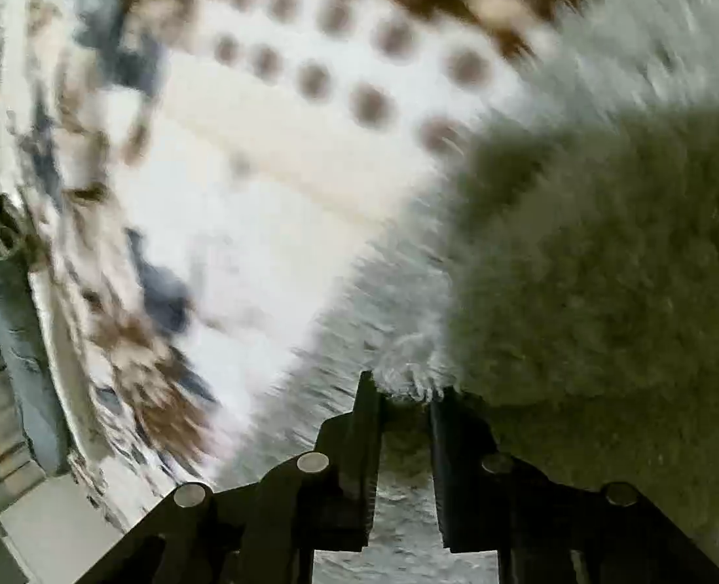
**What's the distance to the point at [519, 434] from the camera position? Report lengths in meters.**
Depth: 0.095 m.

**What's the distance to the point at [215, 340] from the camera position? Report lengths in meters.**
Depth: 0.147 m.

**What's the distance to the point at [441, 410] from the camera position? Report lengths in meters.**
Depth: 0.095 m.

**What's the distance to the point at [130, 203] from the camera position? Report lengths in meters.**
Depth: 0.146 m.

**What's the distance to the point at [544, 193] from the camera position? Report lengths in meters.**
Depth: 0.074 m.

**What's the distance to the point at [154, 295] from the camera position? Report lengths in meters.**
Depth: 0.159 m.

